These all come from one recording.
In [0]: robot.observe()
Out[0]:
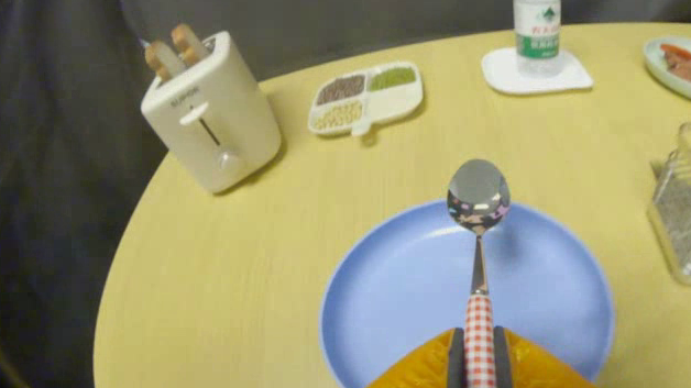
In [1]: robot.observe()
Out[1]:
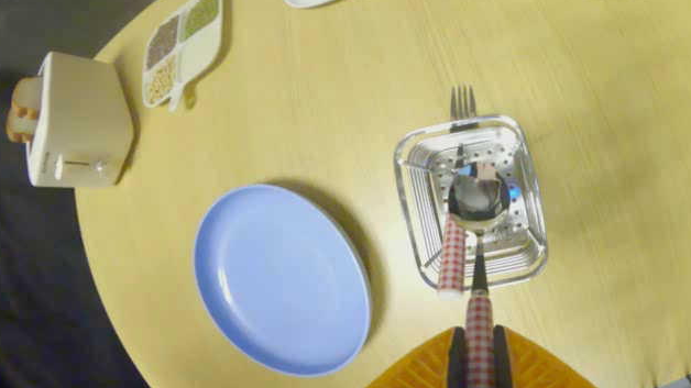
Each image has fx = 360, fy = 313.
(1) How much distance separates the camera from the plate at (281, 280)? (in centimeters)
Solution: Roughly 35.6 centimeters.
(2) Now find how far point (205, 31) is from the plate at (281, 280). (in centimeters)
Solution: Roughly 35.2 centimeters.
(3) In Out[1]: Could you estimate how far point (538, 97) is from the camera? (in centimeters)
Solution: Roughly 25.9 centimeters.
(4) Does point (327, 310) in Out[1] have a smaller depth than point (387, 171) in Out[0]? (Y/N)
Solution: Y.
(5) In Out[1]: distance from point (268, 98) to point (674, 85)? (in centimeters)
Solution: Roughly 40.2 centimeters.
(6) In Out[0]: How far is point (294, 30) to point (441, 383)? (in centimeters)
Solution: Roughly 78.3 centimeters.
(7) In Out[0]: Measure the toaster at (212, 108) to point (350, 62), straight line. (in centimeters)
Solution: Roughly 35.9 centimeters.
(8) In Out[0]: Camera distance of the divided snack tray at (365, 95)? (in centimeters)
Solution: Roughly 48.3 centimeters.
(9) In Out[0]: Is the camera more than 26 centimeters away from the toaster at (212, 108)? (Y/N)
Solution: Y.
